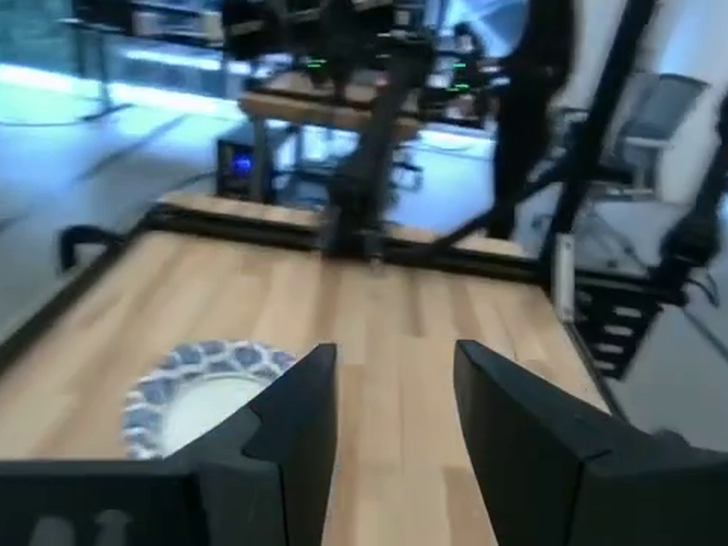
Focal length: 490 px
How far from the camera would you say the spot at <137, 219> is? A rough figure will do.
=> 87 centimeters
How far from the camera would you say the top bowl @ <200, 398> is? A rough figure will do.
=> 49 centimeters
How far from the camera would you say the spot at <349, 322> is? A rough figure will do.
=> 73 centimeters
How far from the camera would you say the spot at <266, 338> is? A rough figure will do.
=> 66 centimeters
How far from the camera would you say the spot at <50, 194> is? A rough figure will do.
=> 302 centimeters
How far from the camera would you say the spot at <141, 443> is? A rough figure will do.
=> 40 centimeters
